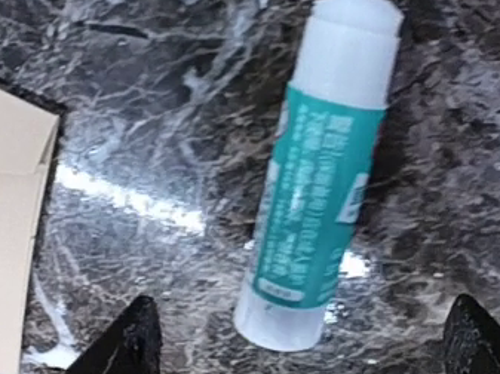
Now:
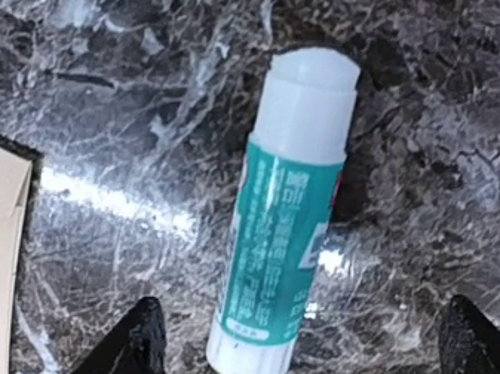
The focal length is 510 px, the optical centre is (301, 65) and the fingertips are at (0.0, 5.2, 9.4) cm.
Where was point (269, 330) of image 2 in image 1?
[303, 290]
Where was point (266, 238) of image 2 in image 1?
[305, 187]
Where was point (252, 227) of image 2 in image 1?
[291, 176]
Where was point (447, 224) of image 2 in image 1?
[485, 186]
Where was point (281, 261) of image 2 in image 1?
[320, 213]
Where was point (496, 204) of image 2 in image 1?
out of view
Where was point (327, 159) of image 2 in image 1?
[370, 104]
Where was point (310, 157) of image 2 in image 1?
[354, 100]
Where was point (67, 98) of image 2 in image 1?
[99, 50]
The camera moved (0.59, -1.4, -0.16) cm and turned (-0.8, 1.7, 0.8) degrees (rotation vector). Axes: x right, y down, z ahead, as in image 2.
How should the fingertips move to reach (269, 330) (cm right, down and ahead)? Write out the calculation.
Match in image 1: (303, 290)
Lens distortion: too large to triangulate
Depth by eye ≈ 11.4 cm
Right of the camera ≈ -0.8 cm
Down from the camera ≈ 6.5 cm
Offset = (right, down, depth) - fingertips = (-0.8, 6.5, 11.4) - (0.0, 5.2, 9.4) = (-0.8, 1.3, 2.0) cm
Between the fingers? no
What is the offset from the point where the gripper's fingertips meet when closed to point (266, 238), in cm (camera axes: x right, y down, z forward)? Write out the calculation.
Match in image 1: (305, 187)
Lens distortion: too large to triangulate
Depth by eye ≈ 11.1 cm
Right of the camera = (x - centre x) · depth / focal length = (266 - 301) · 11.1 / 510 = -0.8 cm
Down from the camera = (y - centre y) · depth / focal length = (238 - 65) · 11.1 / 510 = 3.8 cm
Offset = (right, down, depth) - fingertips = (-0.8, 3.8, 11.1) - (0.0, 5.2, 9.4) = (-0.8, -1.4, 1.7) cm
Between the fingers? no
